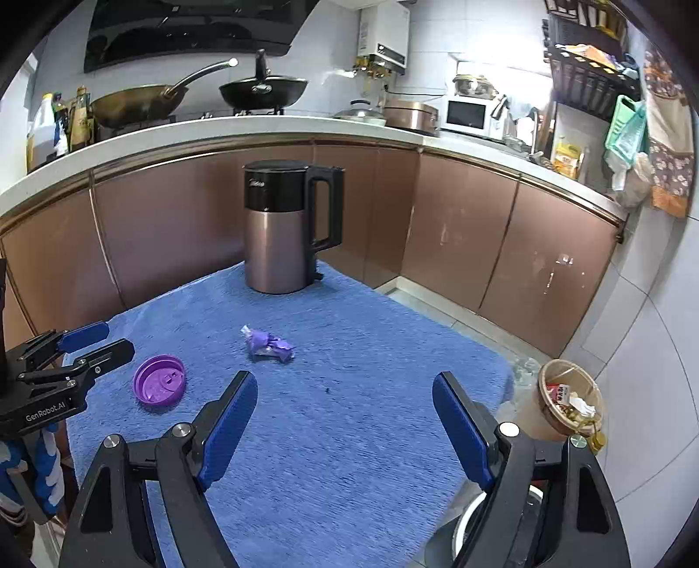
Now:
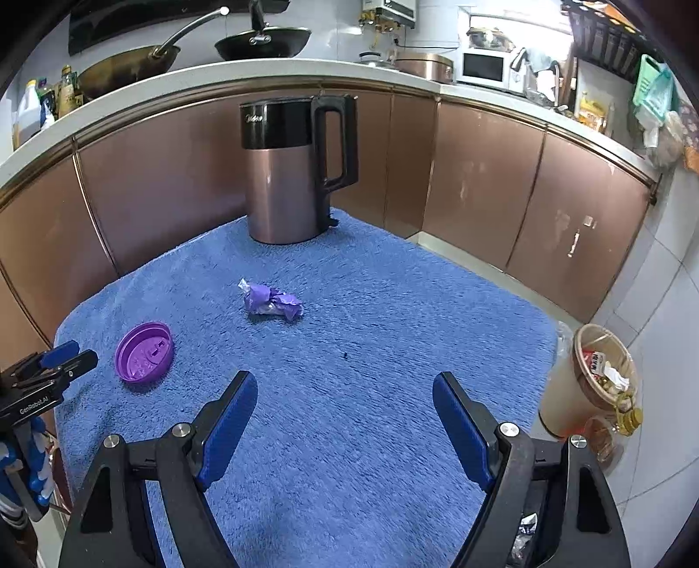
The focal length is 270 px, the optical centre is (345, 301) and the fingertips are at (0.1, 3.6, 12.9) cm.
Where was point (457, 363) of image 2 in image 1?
[418, 397]
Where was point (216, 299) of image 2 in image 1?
[221, 340]
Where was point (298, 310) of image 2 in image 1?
[290, 353]
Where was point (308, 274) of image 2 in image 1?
[298, 322]
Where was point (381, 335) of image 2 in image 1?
[356, 374]
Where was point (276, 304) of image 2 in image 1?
[273, 348]
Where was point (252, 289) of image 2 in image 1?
[254, 335]
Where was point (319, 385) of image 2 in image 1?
[307, 412]
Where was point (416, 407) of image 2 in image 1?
[382, 430]
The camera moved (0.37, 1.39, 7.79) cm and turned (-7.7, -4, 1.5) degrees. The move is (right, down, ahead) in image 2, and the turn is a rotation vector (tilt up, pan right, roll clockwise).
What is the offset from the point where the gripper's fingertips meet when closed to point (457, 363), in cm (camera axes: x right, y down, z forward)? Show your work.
Match in image 1: (418, 397)
Lens distortion: too large to triangulate
Estimated depth ~ 26.0 cm
Right of the camera ~ 11.7 cm
Down from the camera ~ 6.4 cm
Offset = (right, down, depth) - fingertips = (11.7, 6.4, 26.0) - (0.1, 3.6, 12.9) = (11.6, 2.8, 13.1) cm
Between the fingers? no
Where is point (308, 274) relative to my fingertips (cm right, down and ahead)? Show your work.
Match in image 1: (298, 322)
Lens distortion: small
Without the rotation = (298, 322) rotated by (7.7, 4, -1.5) degrees = (317, 287)
Shift in y = 287 - 274 = 13 px
Pixels from centre = 287 - 301 = -14 px
Depth = (focal length * move down - pixels from centre * move ahead) / shift = (270 * 1.39 - (-14) * 7.79) / 13 = (375.3 - (-109.06)) / 13 = 484.36 / 13 = 37.3 cm
Right of the camera ~ -5.1 cm
Down from the camera ~ -3.9 cm
Offset = (right, down, depth) - fingertips = (-5.1, -3.9, 37.3) - (0.1, 3.6, 12.9) = (-5.2, -7.5, 24.4) cm
Between the fingers? no
